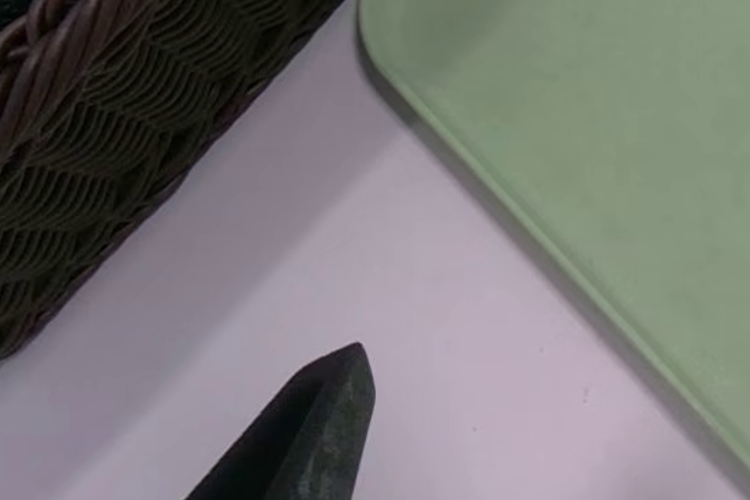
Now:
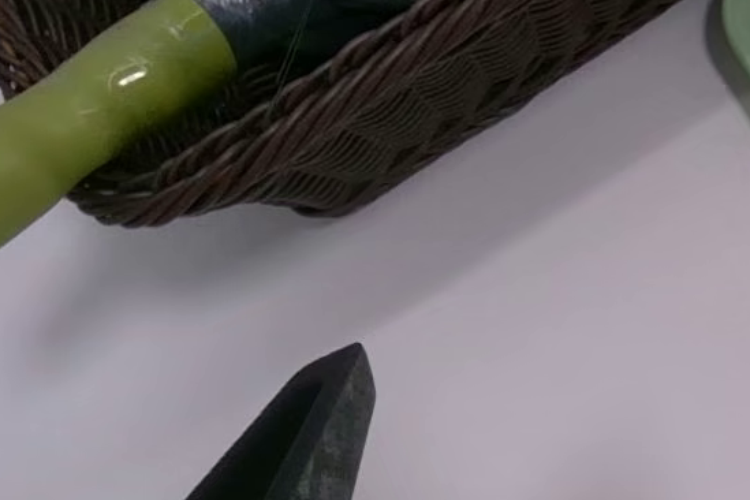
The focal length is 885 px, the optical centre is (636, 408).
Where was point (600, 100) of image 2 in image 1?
[261, 160]
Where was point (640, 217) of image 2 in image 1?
[332, 290]
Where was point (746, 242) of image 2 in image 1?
[452, 294]
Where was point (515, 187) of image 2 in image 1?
[191, 283]
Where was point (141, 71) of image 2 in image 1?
out of view
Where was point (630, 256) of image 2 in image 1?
[332, 337]
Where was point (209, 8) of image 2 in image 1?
out of view
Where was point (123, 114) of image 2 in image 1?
out of view
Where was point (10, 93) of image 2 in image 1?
out of view
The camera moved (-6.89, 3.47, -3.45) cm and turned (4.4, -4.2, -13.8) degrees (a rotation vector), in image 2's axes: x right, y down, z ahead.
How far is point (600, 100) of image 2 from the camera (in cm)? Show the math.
Match in image 1: (261, 160)
Lens distortion: small
Corrected for the turn = (261, 160) rotated by (-4.4, 4.2, 13.8) degrees = (400, 166)
Parallax in x = 400 - 600 = -200 px
Pixels from centre = 400 - 636 = -236 px
Depth = (focal length × move right - pixels from centre × move ahead) / parallax = (885 × (-6.89) - (-236) × (-3.45)) / (-200) = (-6097.65 - 814.2) / (-200) = -6911.85 / (-200) = 34.6 cm
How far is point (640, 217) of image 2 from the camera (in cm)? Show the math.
Match in image 1: (332, 290)
Lens distortion: small
Corrected for the turn = (332, 290) rotated by (-4.4, 4.2, 13.8) degrees = (432, 301)
Parallax in x = 432 - 640 = -208 px
Pixels from centre = 432 - 636 = -204 px
Depth = (focal length × move right - pixels from centre × move ahead) / parallax = (885 × (-6.89) - (-204) × (-3.45)) / (-208) = (-6097.65 - 703.8) / (-208) = -6801.45 / (-208) = 32.7 cm
